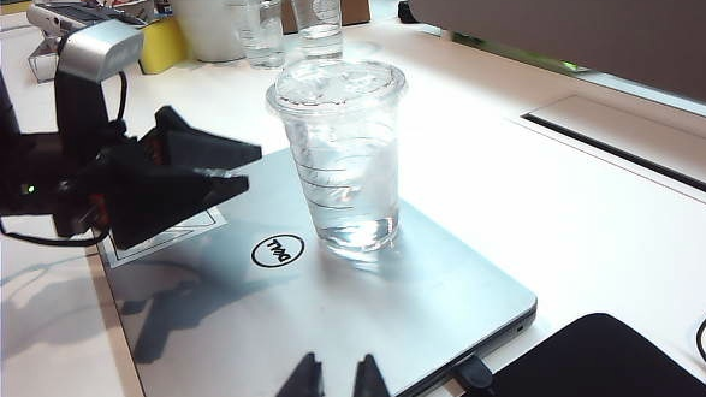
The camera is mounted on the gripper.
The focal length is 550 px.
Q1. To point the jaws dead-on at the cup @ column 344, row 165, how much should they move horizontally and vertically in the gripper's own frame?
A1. left by 2.8 centimeters and down by 11.0 centimeters

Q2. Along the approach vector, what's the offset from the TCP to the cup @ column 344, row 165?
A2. 24.7 centimeters

